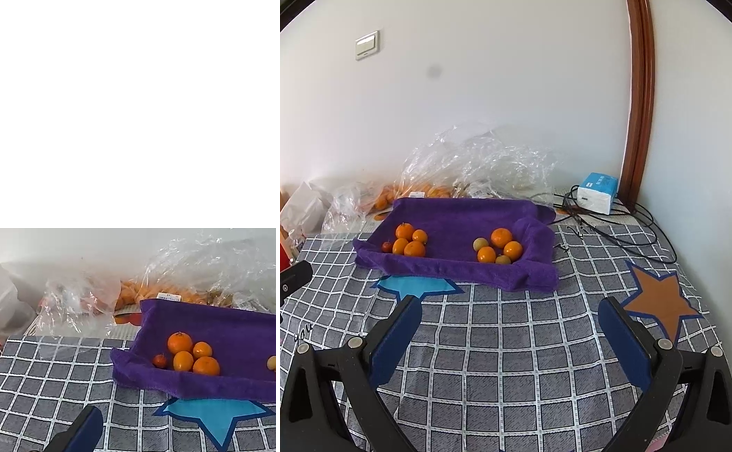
camera to the surface at <103, 263> distance pls
In centimeters, please. Don't use digits.
=> Sixty centimetres
I'd like the distance from the camera to the surface at <80, 378>. In centimeters, please. Don't use digits.
=> Thirty-seven centimetres
Camera-to-purple towel near <233, 323> range (centimeters)? Don't use digits.
=> Forty-six centimetres
How far does the camera sit from the small red fruit near <160, 360> (centimeters)? Don't use digits.
=> Thirty-seven centimetres
Does the surface at <252, 246> appear deeper in the image than the surface at <55, 376>?
=> Yes
How long would a straight line from the small red fruit near <160, 360> to the surface at <55, 376> be (centimeters)? Don't use digits.
=> Eighteen centimetres
